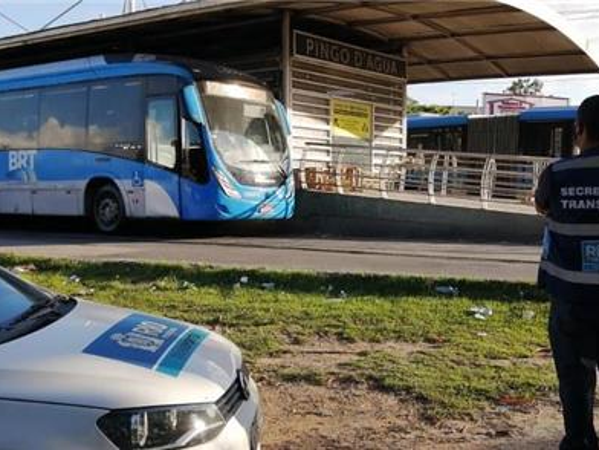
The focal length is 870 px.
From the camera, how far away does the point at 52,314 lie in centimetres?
402

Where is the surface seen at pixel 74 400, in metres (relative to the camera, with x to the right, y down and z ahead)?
(-0.79, 0.61, 3.04)

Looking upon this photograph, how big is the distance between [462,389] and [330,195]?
1194 cm

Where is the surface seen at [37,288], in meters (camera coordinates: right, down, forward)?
(-1.35, 0.33, 4.49)

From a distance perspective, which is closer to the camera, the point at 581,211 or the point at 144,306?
the point at 581,211

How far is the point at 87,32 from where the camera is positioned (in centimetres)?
1924

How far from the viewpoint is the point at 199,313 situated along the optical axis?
770 cm

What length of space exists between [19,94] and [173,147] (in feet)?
13.9

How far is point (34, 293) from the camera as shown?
173 inches

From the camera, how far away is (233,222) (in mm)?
17626

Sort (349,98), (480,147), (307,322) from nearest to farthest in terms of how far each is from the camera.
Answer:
(307,322) → (349,98) → (480,147)

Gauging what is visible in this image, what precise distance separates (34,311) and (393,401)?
2.28m

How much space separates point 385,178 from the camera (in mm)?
17249

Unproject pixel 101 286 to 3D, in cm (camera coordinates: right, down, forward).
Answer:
(-206, 65, 906)

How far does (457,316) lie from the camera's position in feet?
24.5

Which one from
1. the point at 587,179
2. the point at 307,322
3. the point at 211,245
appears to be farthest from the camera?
the point at 211,245

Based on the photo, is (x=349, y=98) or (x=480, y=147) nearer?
(x=349, y=98)

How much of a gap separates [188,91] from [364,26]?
7.63 m

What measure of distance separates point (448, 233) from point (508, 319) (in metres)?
8.40

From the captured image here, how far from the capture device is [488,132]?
90.2 ft

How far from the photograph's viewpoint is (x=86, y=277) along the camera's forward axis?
9.72 m

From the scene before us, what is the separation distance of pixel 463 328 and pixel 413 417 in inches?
84.9
